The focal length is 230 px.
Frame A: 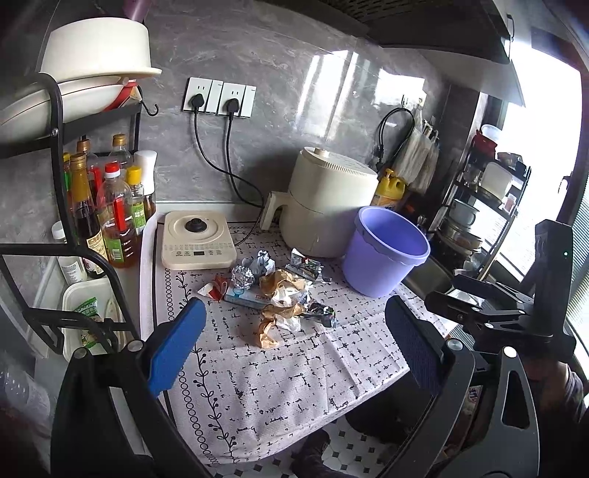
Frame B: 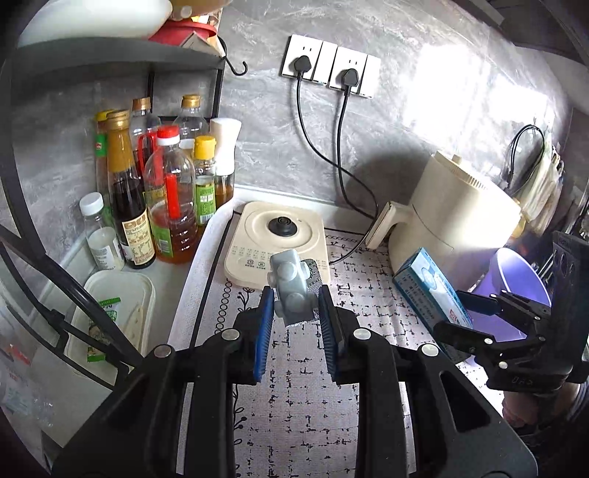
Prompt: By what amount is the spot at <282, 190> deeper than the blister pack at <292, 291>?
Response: 38.1 cm

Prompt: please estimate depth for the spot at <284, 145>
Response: 43.7 cm

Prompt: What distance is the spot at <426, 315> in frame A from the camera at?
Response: 50.3 cm

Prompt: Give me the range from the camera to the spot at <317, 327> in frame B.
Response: 31.6 cm

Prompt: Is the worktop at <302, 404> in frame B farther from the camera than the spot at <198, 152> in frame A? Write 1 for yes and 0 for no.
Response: 0

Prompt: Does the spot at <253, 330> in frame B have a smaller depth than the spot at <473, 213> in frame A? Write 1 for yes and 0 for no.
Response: 1

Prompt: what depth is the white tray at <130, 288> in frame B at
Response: 26.5 cm

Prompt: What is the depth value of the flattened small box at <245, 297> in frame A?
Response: 40.7 cm

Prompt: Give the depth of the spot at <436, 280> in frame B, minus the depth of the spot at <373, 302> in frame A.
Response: -34.6 cm

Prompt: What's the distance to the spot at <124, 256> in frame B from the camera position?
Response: 30.7 cm

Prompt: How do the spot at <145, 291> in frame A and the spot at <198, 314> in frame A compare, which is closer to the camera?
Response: the spot at <198, 314> in frame A

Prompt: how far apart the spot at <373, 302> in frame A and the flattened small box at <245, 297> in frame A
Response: 30.9 cm

